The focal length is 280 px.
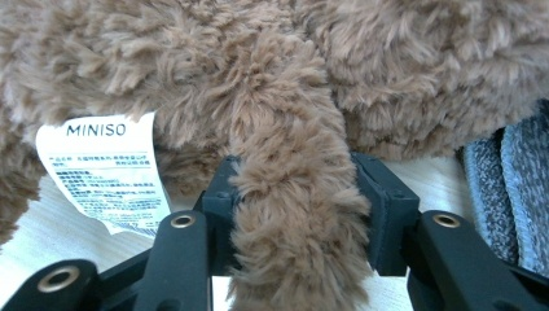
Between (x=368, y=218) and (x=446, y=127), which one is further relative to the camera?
(x=446, y=127)

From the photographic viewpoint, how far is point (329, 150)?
0.278ft

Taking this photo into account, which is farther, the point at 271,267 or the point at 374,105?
the point at 374,105

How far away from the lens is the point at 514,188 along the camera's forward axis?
0.129m

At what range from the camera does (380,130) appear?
108 mm

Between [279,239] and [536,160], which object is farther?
[536,160]

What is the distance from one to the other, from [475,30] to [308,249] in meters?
0.082

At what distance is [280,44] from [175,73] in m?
0.035

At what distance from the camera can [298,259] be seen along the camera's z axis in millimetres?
72

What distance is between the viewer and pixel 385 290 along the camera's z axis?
13.7 cm

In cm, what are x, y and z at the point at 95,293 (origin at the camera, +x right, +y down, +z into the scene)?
(-3.6, 2.8, 5.6)

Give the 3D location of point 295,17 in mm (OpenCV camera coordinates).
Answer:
(7, -46, 93)

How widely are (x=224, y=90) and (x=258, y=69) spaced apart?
0.042 ft

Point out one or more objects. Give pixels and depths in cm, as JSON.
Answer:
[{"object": "white label", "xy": [97, 171], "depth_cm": 9.4}]

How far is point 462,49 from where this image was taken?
0.087 metres

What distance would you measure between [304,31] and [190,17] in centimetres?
3.8

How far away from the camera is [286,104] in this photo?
0.287ft

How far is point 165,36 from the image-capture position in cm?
9.0
